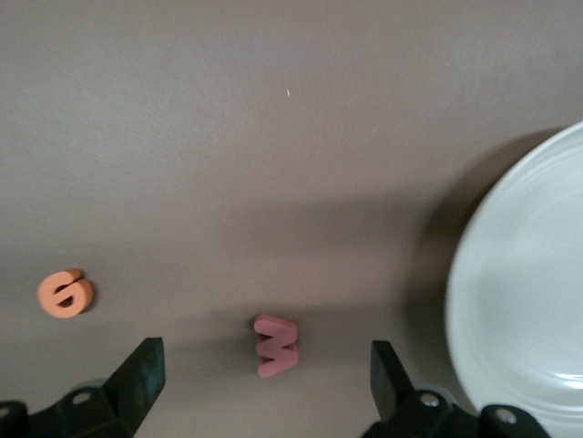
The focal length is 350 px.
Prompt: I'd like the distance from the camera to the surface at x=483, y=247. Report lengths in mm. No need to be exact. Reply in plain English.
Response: That's 196mm.

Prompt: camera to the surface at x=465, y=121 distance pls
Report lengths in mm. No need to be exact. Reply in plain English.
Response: Roughly 193mm.

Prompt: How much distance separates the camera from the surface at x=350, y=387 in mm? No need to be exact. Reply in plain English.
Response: Roughly 215mm.

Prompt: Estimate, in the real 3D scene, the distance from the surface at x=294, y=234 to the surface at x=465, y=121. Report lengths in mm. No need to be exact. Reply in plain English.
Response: Somewhere around 113mm.

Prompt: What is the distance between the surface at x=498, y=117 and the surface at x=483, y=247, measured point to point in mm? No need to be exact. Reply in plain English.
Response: Approximately 72mm.

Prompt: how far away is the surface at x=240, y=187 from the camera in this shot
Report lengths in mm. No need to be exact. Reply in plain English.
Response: About 196mm.

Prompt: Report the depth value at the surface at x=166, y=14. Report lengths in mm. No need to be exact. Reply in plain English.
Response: 183mm or so.

